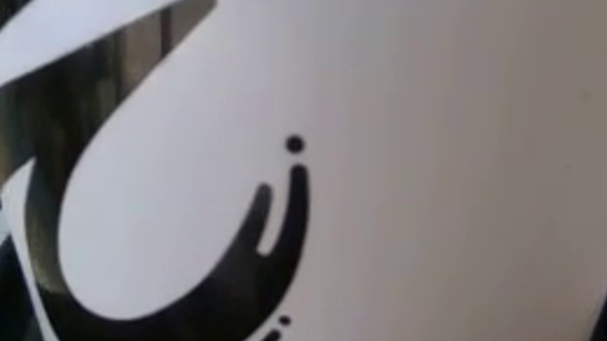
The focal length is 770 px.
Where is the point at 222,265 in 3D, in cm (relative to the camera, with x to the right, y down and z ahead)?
(-0.7, 0.8, 6.4)

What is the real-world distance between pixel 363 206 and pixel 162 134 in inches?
0.67

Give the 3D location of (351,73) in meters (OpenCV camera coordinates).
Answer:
(0.003, -0.007, 0.057)

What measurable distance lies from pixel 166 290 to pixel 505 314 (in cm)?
3.0

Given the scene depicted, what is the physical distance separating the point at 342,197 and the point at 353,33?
1.3cm

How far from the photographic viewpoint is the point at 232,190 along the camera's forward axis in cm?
6.1

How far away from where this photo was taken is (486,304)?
0.222ft

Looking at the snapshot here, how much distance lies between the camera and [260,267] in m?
0.064

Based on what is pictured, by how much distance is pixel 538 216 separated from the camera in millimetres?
65

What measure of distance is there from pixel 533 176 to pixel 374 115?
0.048ft

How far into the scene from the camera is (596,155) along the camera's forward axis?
0.214ft

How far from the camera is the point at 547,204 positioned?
0.214ft

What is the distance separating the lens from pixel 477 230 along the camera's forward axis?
0.064 metres

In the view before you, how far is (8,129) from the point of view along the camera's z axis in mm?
69

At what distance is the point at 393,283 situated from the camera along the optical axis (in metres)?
0.064

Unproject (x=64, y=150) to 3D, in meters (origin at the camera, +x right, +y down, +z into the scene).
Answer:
(-0.021, -0.002, 0.065)
